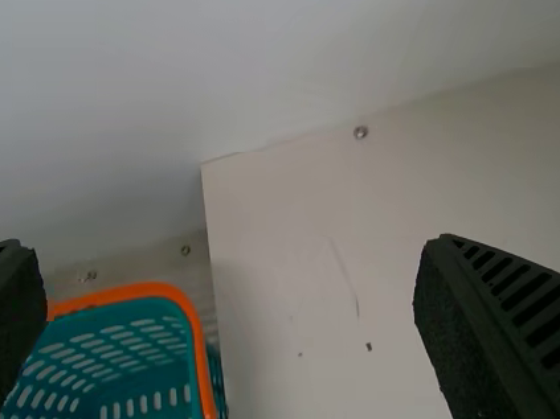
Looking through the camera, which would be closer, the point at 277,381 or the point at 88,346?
the point at 277,381

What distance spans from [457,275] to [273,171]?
43.4cm

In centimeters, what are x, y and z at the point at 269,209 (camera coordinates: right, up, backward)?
(-1.1, 0.0, -51.2)

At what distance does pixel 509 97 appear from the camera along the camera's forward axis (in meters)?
0.497

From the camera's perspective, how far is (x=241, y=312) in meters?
0.475

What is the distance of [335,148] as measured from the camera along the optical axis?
52.2 centimetres

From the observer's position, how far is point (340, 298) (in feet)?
1.496

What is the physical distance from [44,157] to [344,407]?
14.45 inches

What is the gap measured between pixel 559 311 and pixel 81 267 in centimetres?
70.4

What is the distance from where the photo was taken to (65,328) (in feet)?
1.607

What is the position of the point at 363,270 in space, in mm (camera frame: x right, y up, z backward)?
(74, -54, -461)

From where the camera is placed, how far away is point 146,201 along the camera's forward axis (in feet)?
1.979

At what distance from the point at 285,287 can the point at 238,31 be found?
22.6cm

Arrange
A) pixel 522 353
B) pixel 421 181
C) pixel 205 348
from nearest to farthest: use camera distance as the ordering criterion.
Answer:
pixel 522 353
pixel 205 348
pixel 421 181

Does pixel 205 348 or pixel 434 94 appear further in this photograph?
pixel 434 94

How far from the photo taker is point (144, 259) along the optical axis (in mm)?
691

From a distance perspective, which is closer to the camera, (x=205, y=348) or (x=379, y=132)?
(x=205, y=348)

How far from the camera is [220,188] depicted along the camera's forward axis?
1.763 feet

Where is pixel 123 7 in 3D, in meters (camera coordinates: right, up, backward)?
(-0.115, 0.149, -0.375)

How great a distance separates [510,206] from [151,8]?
338 millimetres

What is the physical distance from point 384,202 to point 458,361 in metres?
0.396

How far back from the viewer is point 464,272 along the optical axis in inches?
3.99

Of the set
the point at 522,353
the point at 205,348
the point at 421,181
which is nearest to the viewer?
the point at 522,353
